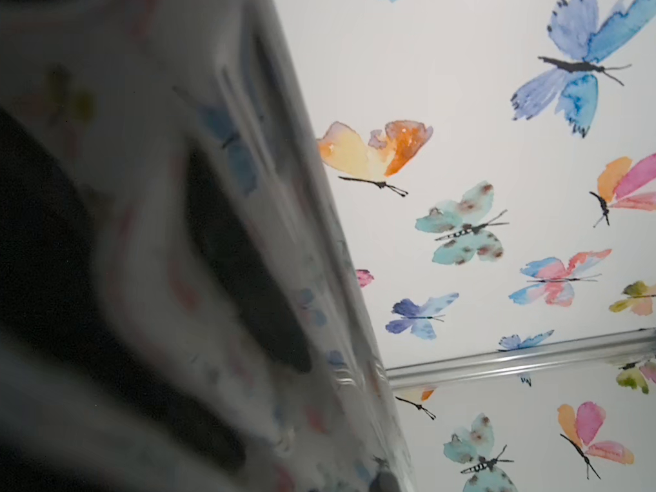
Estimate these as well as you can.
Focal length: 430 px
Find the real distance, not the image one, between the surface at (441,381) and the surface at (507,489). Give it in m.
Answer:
Roughly 0.190 m.
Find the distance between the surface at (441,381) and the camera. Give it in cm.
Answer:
I'd say 81.9 cm.
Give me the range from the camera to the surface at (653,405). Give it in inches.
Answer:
Looks like 28.5 in.
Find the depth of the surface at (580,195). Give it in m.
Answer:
Looks like 0.497 m.
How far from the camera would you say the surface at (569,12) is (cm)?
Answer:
Around 34.1 cm.
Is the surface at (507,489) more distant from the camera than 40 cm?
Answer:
yes
